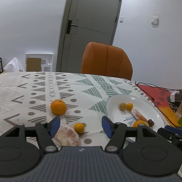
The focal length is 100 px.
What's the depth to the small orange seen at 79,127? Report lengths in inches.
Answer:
8.7in
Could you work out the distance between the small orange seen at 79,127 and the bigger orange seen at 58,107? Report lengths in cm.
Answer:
7.4cm
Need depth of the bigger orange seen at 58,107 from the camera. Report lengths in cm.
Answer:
24.7cm
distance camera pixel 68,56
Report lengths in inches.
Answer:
62.7in
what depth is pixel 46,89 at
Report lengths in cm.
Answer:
33.4cm
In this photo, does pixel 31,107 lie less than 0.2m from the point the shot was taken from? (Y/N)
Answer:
N
